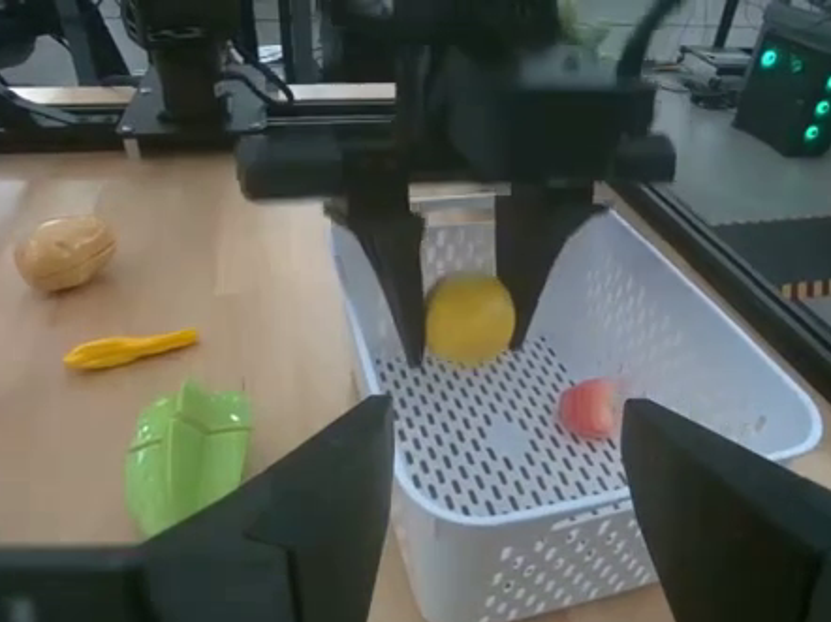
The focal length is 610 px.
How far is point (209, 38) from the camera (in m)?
0.521
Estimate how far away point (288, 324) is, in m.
0.371
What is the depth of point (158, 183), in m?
0.505
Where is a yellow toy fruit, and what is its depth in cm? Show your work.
Pixel: (470, 307)
Edges: (470, 275), (470, 365)
Apparent size = 365 - 275 = 90 px
Actual size: about 4.0 cm
Depth = focal length * actual size / apparent size = 610 * 4.0 / 90 = 27.1 cm
